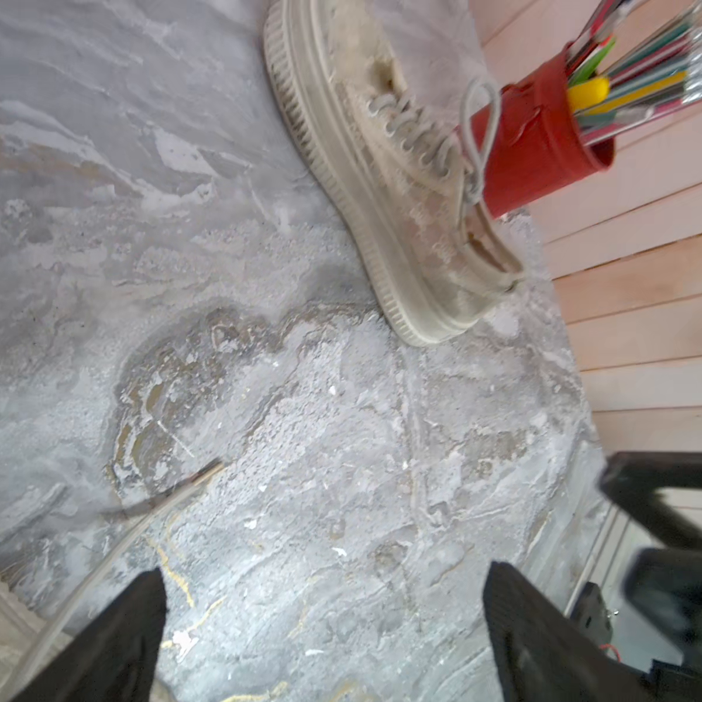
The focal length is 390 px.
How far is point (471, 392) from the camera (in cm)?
36.2
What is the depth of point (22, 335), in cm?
17.2
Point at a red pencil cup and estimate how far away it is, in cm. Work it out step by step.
Location: (541, 157)
Endpoints: (503, 88), (558, 188)
Size in pixels = sqrt((558 - 503)^2 + (188 - 88)^2) = 114 px
Physical size: about 8.6 cm
Distance from the camera = focal length * physical size / size in pixels = 390 * 8.6 / 114 = 29.4 cm
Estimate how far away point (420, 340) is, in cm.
30.4
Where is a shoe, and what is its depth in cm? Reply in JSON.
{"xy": [396, 176], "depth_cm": 25.0}
